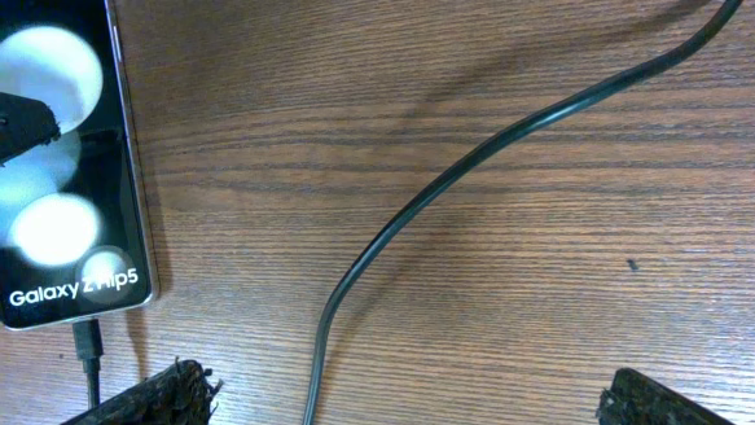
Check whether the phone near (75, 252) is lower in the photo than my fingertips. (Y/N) N
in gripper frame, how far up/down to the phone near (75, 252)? down by 0.023 metres
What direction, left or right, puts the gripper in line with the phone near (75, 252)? left
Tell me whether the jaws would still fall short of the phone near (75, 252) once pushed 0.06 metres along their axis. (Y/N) Y
